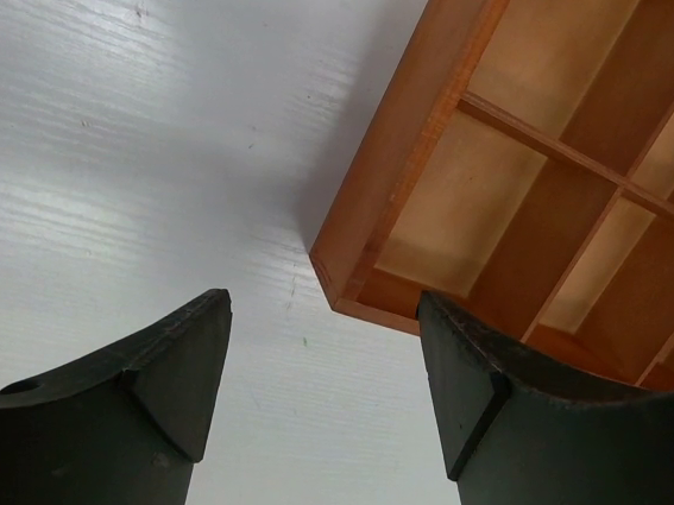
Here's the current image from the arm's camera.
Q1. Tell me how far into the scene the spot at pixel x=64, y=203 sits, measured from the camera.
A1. 18.3 centimeters

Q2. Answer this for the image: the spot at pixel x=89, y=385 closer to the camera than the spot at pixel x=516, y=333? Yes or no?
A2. yes

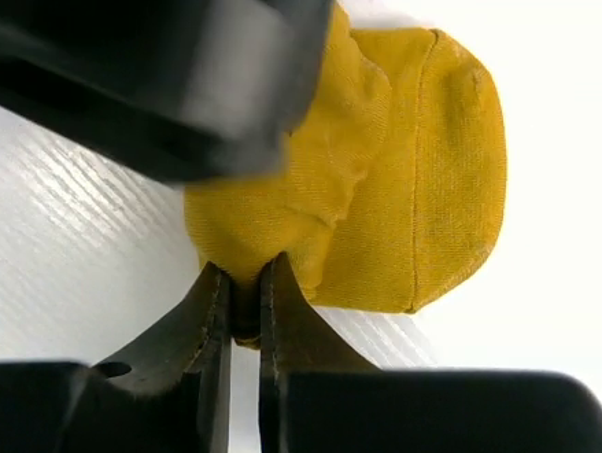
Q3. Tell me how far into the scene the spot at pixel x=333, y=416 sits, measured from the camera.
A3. 3.3 centimeters

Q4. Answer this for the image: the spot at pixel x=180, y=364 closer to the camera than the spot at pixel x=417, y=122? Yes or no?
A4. yes

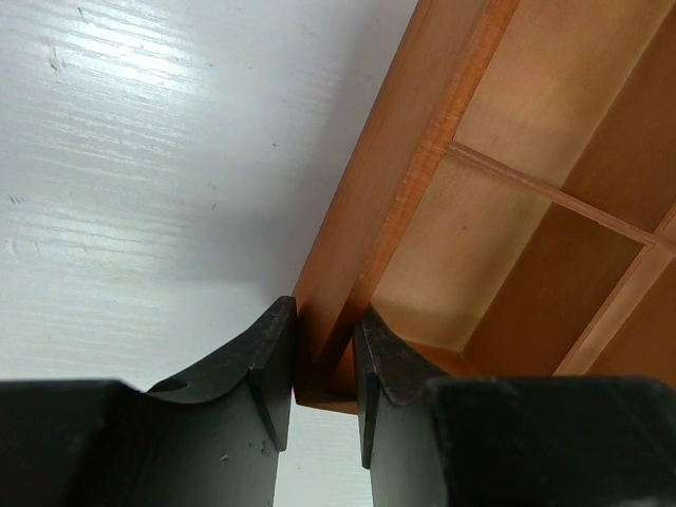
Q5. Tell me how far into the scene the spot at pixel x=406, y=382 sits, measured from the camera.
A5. 7.3 centimeters

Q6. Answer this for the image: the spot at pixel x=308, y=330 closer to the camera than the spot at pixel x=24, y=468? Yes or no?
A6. no

